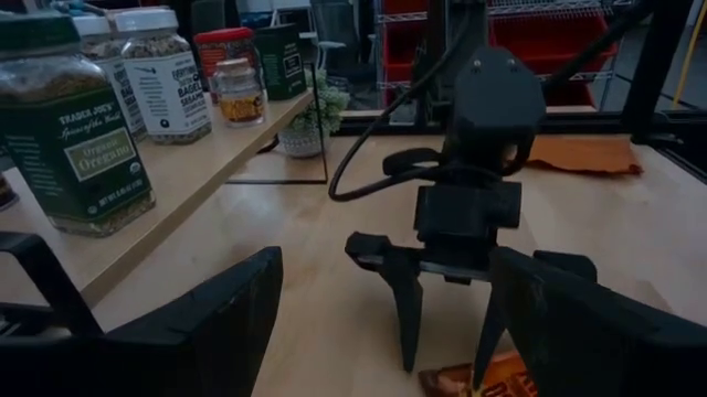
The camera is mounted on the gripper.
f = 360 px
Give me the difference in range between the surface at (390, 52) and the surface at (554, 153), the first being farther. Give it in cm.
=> 142.8 cm
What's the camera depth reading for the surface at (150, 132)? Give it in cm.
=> 31.8 cm
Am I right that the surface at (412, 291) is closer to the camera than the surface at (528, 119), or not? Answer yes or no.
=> no
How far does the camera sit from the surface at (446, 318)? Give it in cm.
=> 31.2 cm
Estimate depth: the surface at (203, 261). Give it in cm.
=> 40.7 cm
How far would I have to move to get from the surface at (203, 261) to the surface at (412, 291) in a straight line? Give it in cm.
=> 25.4 cm
